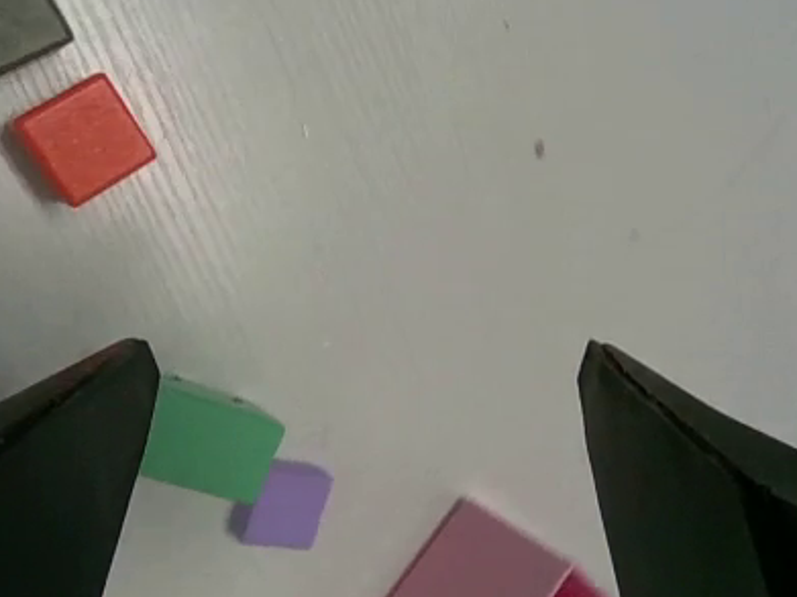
Quick one: tapping the red cube at (84, 137) to move it nearer the green brick at (210, 443). right or left side, as seen in the image?
=> Left.
Taking error as where the robot ended minus where it should be, in image x increasing rightward: if it should be at the red cube at (84, 137) but ended at the green brick at (210, 443), is the error negative or positive?
=> Positive.
